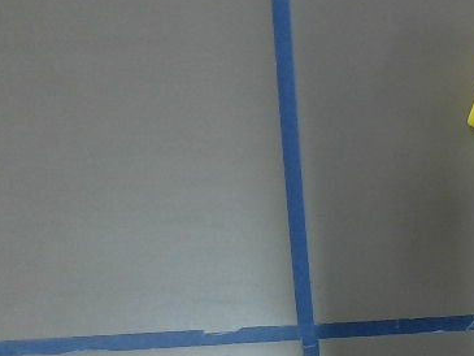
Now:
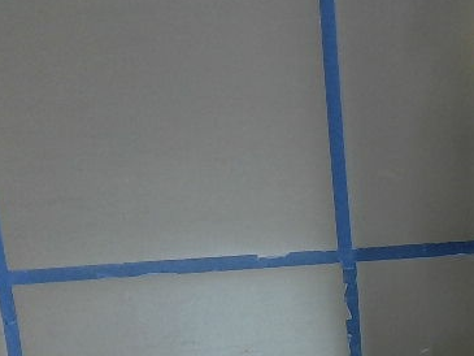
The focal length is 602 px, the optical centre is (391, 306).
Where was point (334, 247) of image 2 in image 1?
[293, 322]
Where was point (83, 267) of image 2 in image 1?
[3, 342]
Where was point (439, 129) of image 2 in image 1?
[416, 189]
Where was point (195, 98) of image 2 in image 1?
[130, 151]
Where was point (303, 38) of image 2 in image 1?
[256, 83]
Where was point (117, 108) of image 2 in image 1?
[39, 162]
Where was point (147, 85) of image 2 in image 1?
[73, 136]
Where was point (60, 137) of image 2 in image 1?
out of view
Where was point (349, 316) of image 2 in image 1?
out of view
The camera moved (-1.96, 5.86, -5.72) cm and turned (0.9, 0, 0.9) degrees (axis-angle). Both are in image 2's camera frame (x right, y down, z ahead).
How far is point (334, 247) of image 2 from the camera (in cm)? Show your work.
Same point in image 1: (293, 322)
Lens distortion: small
With the camera's turn undone = (293, 322) rotated by (-0.9, 0, -0.9) degrees = (293, 333)
Disparity in y = 333 − 247 = 86 px
Pixels from centre = 333 − 306 = 27 px
Depth = (focal length × move down − pixels from centre × move ahead) ÷ disparity = (602 × 5.86 − 27 × (-5.72)) ÷ 86 = (3527.72 − (-154.44)) ÷ 86 = 3682.16 ÷ 86 = 42.8 cm
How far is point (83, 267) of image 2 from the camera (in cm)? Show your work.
Same point in image 1: (3, 342)
Lens distortion: small
With the camera's turn undone = (3, 342) rotated by (-0.9, 0, -0.9) degrees = (3, 358)
Disparity in y = 358 − 267 = 91 px
Pixels from centre = 358 − 306 = 52 px
Depth = (focal length × move down − pixels from centre × move ahead) ÷ disparity = (602 × 5.86 − 52 × (-5.72)) ÷ 91 = (3527.72 − (-297.44)) ÷ 91 = 3825.16 ÷ 91 = 42.0 cm
